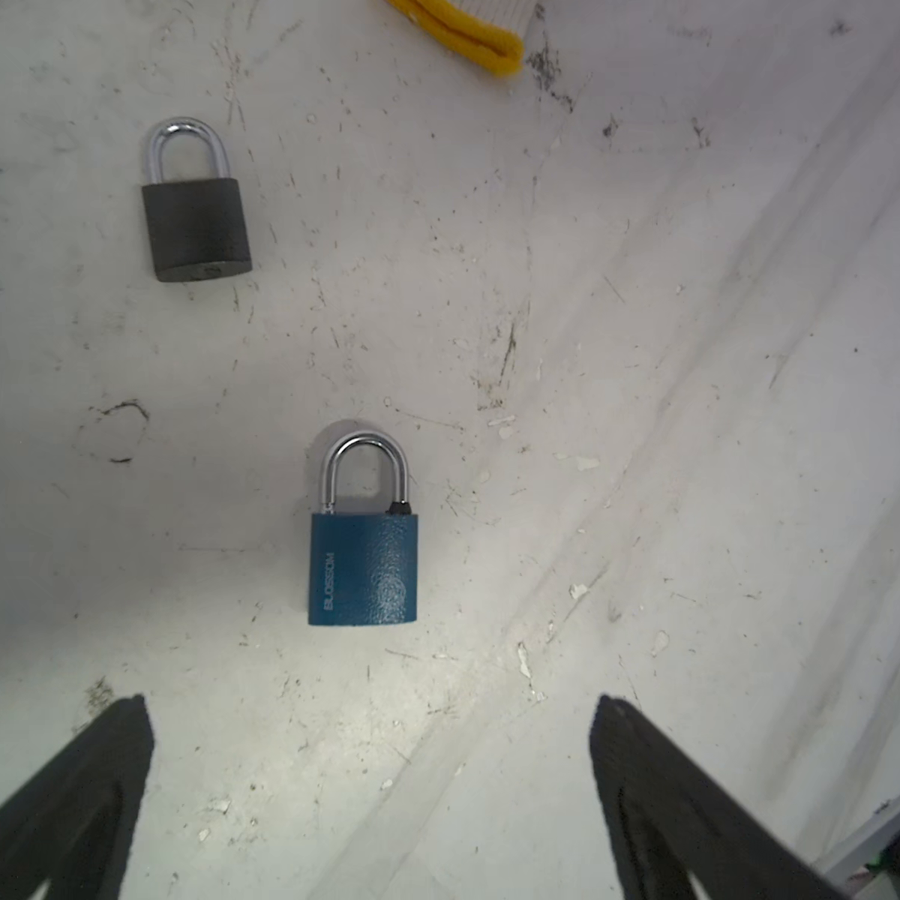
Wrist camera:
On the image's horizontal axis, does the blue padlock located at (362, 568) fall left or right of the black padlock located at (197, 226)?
Right.
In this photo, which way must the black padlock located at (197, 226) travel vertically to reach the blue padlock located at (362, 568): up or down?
Down.
